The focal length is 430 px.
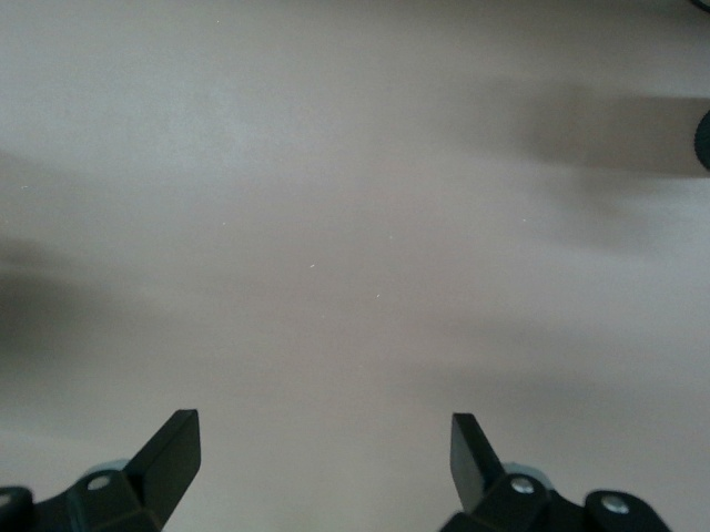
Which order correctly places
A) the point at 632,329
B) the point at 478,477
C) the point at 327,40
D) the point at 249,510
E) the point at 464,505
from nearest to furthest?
the point at 478,477 < the point at 464,505 < the point at 327,40 < the point at 632,329 < the point at 249,510

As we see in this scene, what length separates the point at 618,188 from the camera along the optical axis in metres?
0.547

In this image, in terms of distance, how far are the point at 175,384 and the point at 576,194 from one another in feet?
1.985

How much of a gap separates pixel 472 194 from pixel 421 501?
0.446 metres

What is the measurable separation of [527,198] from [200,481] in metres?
0.615

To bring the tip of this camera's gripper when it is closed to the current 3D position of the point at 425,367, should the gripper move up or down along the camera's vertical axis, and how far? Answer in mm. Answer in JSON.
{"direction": "down", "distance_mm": 78}

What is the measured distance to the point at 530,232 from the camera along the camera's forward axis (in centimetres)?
56.0

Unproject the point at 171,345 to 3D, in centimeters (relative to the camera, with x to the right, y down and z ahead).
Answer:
(-26.3, 11.0, 60.3)

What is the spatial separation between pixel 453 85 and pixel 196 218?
37.5 cm

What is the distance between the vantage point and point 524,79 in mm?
532

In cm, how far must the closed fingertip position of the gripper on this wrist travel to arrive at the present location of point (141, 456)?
6.8

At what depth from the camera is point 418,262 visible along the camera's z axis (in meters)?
0.571

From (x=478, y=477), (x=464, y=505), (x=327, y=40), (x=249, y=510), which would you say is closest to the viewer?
(x=478, y=477)

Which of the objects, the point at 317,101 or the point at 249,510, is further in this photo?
the point at 249,510

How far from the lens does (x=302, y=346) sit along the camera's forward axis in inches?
23.46

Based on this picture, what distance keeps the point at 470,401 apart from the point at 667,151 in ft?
1.354

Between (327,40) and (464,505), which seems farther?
(327,40)

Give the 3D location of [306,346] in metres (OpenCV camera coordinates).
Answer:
(-0.071, 0.109, 0.595)

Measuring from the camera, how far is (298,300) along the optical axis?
586 millimetres

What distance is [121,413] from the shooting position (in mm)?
622

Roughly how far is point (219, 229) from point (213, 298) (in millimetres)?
95

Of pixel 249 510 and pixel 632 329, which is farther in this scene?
pixel 249 510

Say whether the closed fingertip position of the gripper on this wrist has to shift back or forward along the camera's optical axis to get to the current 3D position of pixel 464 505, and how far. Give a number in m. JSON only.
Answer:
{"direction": "back", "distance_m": 0.025}

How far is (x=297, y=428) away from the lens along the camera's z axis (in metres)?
0.615

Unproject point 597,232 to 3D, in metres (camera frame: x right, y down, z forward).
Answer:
(0.312, -0.046, 0.556)

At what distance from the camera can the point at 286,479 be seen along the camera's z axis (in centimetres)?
62.8

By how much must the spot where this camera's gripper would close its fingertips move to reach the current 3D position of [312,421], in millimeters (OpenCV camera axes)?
(-54, 160, 448)
